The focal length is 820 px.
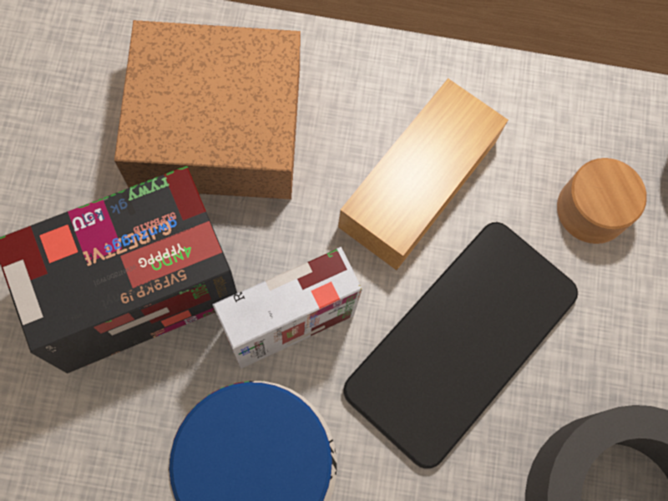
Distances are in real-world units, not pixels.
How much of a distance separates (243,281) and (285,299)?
0.08 m

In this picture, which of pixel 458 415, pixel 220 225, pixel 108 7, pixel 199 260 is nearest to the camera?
pixel 199 260

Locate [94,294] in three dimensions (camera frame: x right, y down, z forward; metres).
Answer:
(-0.131, 0.024, 0.450)

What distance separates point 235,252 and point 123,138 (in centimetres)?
10.2

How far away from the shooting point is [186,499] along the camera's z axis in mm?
349

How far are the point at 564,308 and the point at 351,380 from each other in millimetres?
146

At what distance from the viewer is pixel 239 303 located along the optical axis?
45.7cm

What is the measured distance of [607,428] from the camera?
470 mm

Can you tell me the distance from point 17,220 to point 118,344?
0.12m

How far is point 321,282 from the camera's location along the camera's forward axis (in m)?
0.46

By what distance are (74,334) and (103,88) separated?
20.3 cm

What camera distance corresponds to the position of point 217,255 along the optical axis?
460 mm

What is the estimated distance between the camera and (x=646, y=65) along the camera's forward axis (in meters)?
1.36

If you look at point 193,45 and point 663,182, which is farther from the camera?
point 663,182

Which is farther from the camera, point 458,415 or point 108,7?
point 108,7

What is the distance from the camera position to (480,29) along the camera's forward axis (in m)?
1.37

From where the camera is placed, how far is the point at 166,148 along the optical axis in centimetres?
50.5

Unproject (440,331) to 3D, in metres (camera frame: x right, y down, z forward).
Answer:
(0.068, 0.051, 0.523)

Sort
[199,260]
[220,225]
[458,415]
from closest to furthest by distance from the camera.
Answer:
1. [199,260]
2. [458,415]
3. [220,225]

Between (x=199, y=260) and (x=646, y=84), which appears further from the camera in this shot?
(x=646, y=84)

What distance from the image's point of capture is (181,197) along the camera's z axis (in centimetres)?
46.9

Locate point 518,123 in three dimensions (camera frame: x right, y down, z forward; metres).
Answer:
(0.130, -0.089, 0.577)

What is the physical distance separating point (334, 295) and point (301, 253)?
87 mm
